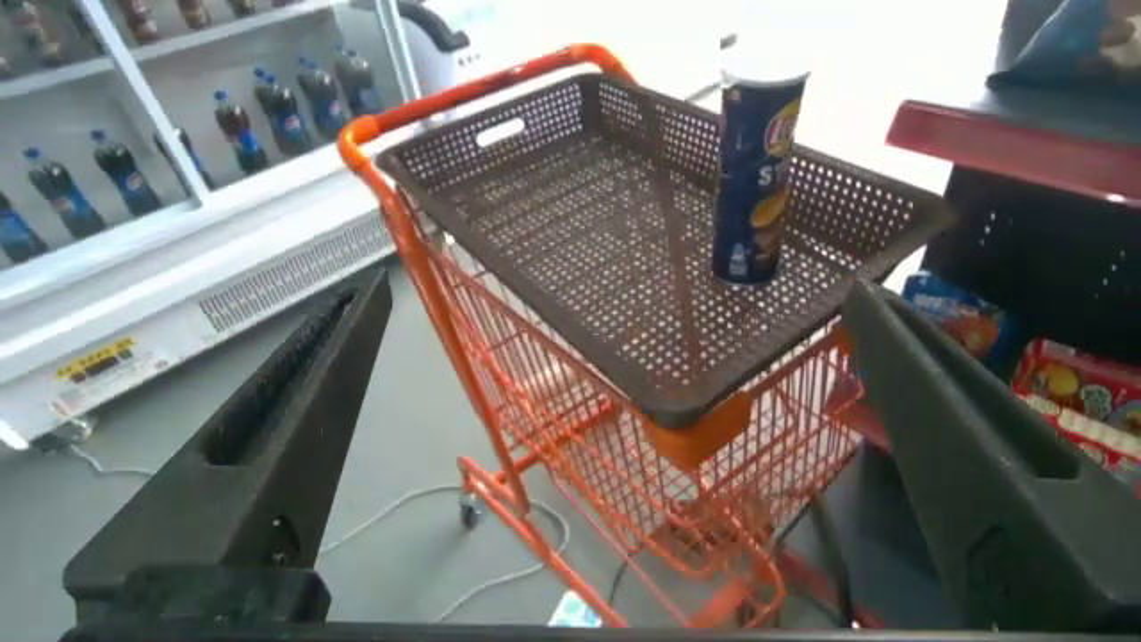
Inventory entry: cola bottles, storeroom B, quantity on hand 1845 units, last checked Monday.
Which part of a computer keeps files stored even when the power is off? The hard drive or SSD
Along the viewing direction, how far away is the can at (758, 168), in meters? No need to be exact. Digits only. 0.48
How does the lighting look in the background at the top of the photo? Very bright and overexposed
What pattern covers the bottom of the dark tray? A grid of small holes
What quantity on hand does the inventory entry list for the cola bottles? The entry lists 1845 units on hand.
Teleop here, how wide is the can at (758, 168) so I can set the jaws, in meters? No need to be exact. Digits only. 0.06
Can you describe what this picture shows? A gripper's two dark jaws are in front of an orange shopping cart with a dark tray holding a blue snack canister, with shelves of bottled drinks and packaged goods on either side.
